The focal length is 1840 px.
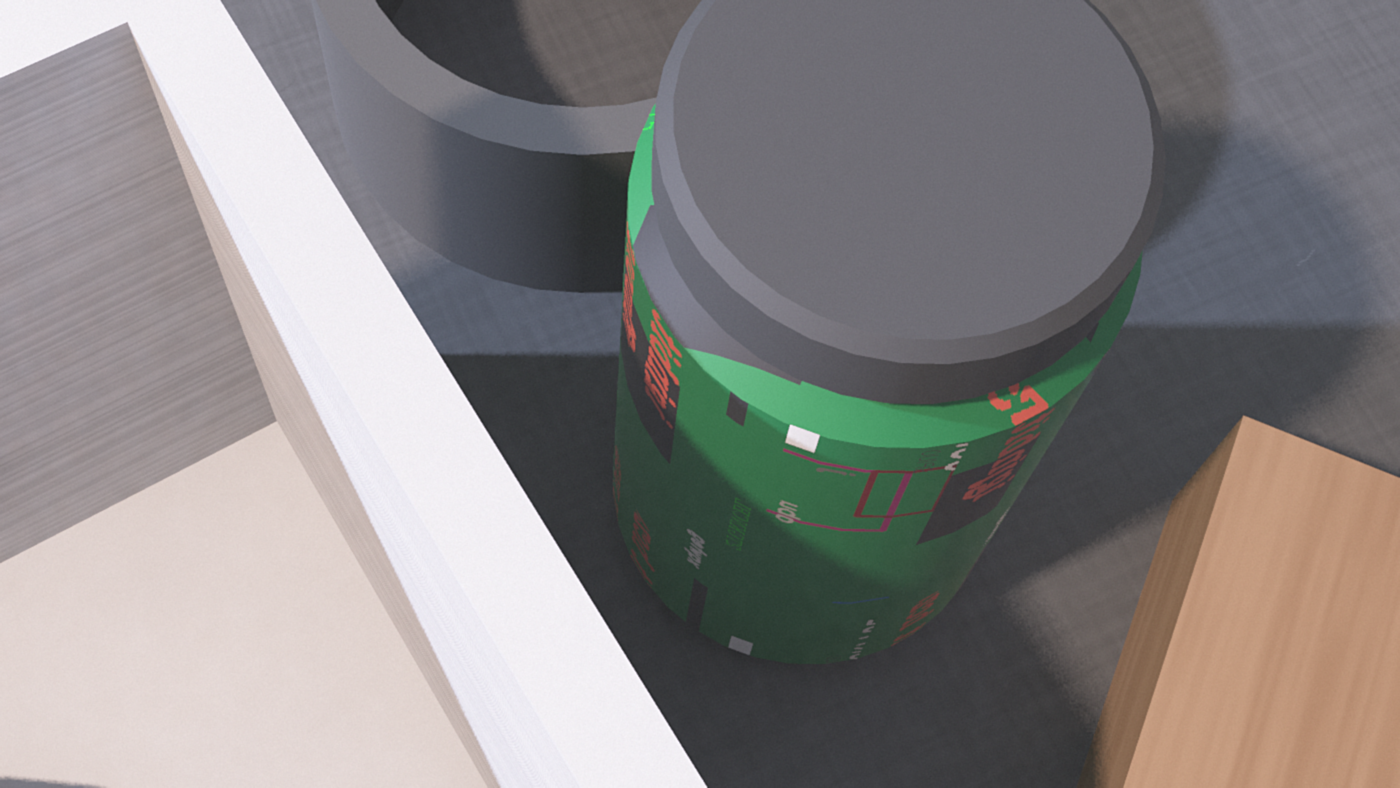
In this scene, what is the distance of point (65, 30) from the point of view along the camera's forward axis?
21.0 centimetres

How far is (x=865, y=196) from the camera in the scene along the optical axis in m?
0.207

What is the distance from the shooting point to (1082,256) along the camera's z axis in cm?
20.6

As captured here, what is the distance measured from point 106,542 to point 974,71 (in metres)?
0.171

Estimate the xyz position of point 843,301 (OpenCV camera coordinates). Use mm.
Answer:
(16, -10, 202)

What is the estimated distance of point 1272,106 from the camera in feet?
1.183

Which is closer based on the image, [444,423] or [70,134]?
[444,423]

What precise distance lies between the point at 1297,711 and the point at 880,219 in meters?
0.115

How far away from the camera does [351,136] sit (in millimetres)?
328

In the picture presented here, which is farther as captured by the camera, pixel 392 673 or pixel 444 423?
pixel 392 673

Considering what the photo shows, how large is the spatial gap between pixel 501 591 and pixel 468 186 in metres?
0.133

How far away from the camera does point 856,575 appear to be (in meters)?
0.261

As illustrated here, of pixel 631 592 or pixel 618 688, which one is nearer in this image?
pixel 618 688

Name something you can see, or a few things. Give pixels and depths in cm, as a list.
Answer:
- jar (865, 300): 20.2 cm

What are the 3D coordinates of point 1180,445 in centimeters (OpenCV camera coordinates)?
(8.6, 0.9, 33.0)

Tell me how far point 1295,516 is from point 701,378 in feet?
0.370

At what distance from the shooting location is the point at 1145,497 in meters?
0.325

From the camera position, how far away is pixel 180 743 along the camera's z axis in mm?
294
